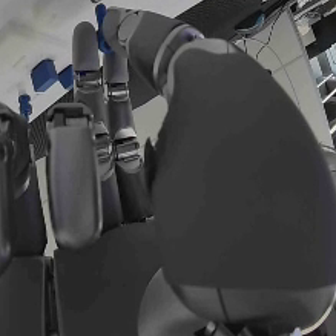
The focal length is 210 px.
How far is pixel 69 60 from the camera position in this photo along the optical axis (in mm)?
185

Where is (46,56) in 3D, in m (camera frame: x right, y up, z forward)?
(-0.110, 0.075, 0.153)

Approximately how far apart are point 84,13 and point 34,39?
43 mm

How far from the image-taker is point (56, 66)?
0.18 m

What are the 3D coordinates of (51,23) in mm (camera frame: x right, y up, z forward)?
(-84, 78, 117)

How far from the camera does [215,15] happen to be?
34.1 cm

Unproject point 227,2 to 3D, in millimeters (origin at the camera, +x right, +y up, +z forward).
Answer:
(105, 219, 293)

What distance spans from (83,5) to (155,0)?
0.08 metres

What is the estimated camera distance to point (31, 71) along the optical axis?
0.16 metres

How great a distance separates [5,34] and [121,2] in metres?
0.09

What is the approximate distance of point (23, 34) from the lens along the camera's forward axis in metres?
0.11

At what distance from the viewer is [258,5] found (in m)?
0.43

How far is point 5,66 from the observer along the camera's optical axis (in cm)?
13.0

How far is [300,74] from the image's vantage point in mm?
1337

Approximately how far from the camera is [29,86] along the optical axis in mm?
190
